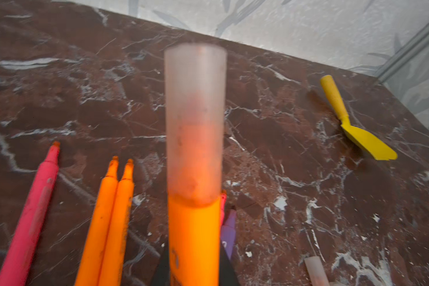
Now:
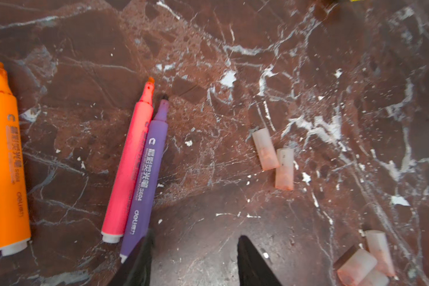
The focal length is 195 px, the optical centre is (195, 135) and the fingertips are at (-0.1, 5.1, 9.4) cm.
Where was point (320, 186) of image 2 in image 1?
out of view
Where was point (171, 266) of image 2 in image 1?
out of view
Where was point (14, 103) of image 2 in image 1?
[132, 189]
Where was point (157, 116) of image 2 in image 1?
[227, 222]
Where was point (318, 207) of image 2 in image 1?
out of view
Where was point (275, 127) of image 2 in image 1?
[324, 258]
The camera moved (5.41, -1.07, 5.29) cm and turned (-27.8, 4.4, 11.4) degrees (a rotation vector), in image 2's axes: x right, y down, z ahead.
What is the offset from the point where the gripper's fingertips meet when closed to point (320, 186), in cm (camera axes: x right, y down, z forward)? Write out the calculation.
In image 1: out of view, so can't triangulate
Depth ~ 20.3 cm
Right of the camera ~ 13.1 cm
Down from the camera ~ 5.0 cm
From the fingertips = (right, down, depth) - fingertips = (13.1, 5.0, 20.3) - (-0.1, 5.1, 9.4) = (13.2, -0.1, 10.9) cm
Between the fingers? no
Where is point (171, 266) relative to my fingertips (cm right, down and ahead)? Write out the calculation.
In image 1: out of view, so can't triangulate
Depth ~ 14.9 cm
Right of the camera ~ -1.8 cm
Down from the camera ~ 9.3 cm
From the fingertips = (right, down, depth) - fingertips = (-1.8, 9.3, 14.9) - (-0.1, 5.1, 9.4) = (-1.7, 4.2, 5.5) cm
Between the fingers? no
